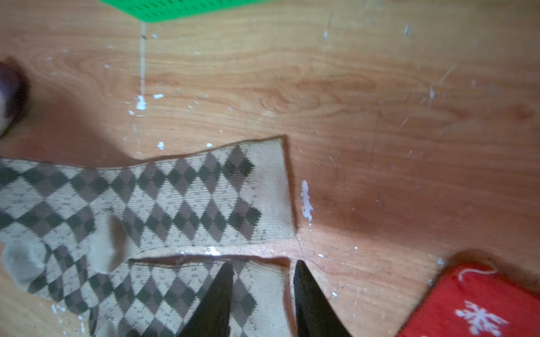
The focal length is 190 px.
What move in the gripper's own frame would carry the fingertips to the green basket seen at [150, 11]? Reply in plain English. To get to the green basket: 9.2 centimeters to the left, 12.3 centimeters up and 12.2 centimeters forward.
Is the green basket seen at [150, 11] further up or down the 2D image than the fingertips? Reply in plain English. In the 2D image, the green basket seen at [150, 11] appears further up.
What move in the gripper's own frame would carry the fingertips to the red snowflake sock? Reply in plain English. To get to the red snowflake sock: 12.3 centimeters to the right, 3.0 centimeters down and 0.4 centimeters forward.
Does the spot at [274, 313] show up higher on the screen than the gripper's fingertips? No.
